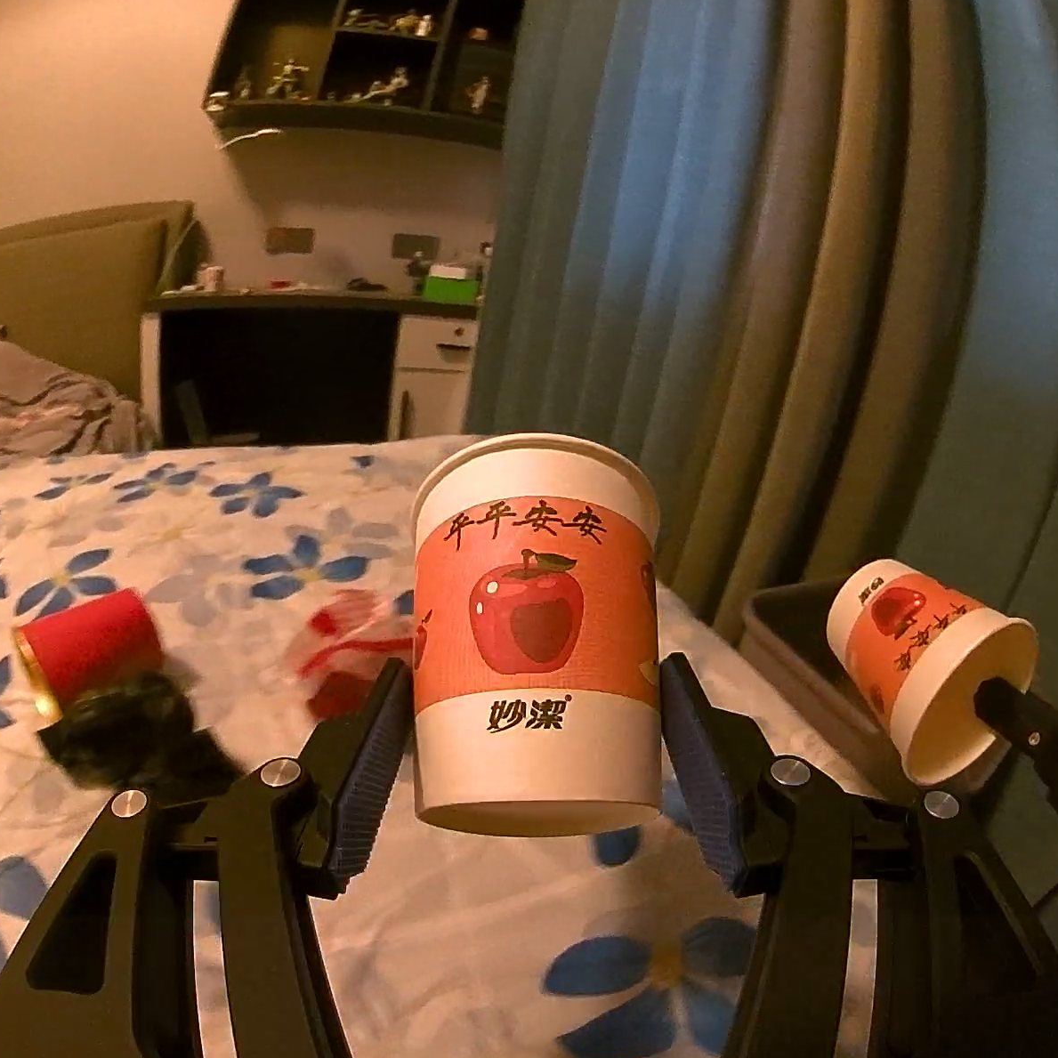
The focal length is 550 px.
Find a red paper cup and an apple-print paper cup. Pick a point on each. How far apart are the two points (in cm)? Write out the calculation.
Red paper cup: at (105, 642), depth ≈ 21.6 cm
Apple-print paper cup: at (535, 533), depth ≈ 11.3 cm
Offset in the image plane ≈ 23.5 cm
Depth offset = 21.6 − 11.3 = 10.3 cm
Total distance = √(offset in the image plane² + depth offset²) = √(23.5² + 10.3²) = 25.7 cm
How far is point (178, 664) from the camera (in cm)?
28.0
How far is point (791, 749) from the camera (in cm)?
30.0
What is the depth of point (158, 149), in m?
1.167
